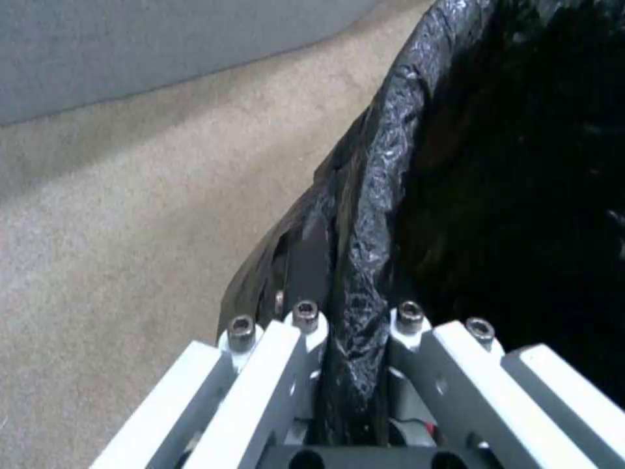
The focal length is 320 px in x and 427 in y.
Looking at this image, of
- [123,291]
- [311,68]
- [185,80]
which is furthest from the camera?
[311,68]

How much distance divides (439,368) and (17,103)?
560 millimetres

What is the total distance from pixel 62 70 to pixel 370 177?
1.611 feet

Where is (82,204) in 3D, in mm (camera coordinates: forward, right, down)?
(419, -309, -33)

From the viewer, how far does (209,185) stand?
1.580 ft

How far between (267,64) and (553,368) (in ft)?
2.017

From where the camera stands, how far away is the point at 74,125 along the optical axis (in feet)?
1.489

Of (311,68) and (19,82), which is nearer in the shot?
(19,82)

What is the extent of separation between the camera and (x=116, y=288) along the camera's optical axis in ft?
1.294

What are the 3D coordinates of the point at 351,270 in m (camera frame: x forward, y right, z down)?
(0.100, 0.012, 0.008)

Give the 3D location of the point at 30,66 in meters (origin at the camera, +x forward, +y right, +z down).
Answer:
(0.393, -0.354, -0.161)

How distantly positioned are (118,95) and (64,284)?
229mm

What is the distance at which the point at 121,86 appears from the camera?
0.474m

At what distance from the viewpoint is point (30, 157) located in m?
0.421

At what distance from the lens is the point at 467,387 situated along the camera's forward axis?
74mm

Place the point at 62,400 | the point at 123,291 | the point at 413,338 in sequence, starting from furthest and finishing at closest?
the point at 123,291
the point at 62,400
the point at 413,338

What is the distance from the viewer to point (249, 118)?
0.548 m

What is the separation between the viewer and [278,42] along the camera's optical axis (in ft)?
1.953

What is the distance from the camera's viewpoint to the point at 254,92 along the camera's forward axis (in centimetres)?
57.2

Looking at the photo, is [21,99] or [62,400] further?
[21,99]

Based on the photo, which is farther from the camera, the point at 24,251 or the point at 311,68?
the point at 311,68

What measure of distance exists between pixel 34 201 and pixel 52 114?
0.354 feet

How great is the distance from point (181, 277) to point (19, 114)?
0.276 m
